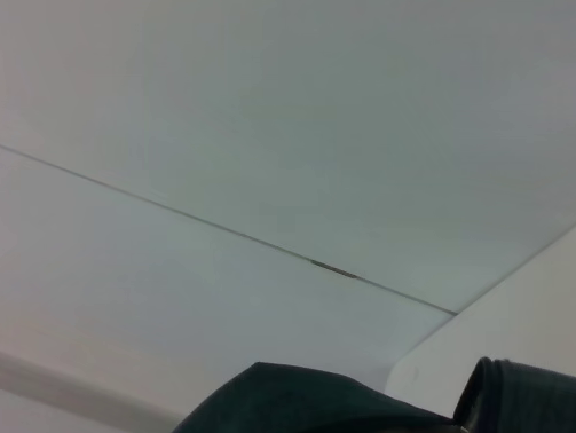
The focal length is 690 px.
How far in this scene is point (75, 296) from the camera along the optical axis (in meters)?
0.807

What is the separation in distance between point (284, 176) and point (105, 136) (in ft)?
0.451

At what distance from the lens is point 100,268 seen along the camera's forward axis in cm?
72.4

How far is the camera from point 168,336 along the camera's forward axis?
833 mm

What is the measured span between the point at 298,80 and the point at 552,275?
0.768 ft

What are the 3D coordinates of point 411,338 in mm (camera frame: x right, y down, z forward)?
(122, 120, 676)

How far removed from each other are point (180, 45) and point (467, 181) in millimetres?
206

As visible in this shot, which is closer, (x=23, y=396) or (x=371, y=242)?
(x=371, y=242)

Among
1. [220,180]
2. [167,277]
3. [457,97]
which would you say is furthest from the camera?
[167,277]

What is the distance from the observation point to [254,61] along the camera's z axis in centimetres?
41.8

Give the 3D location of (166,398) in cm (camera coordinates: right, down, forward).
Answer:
(-18.4, 27.7, 106.7)

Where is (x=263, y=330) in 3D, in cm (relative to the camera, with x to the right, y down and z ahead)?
(-2.6, 12.2, 74.4)

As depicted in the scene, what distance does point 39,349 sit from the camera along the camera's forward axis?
3.356 feet

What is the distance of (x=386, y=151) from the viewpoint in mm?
458

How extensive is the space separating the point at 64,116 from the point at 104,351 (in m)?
0.504

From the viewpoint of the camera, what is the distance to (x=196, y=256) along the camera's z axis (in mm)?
646

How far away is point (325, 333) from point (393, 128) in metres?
0.331

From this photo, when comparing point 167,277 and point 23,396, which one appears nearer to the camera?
point 167,277

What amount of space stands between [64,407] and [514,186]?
96.8 centimetres

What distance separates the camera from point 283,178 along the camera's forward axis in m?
0.511

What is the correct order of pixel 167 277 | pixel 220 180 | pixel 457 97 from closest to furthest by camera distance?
pixel 457 97 → pixel 220 180 → pixel 167 277

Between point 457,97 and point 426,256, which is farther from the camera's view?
point 426,256

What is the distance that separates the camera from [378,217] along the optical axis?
0.522 m
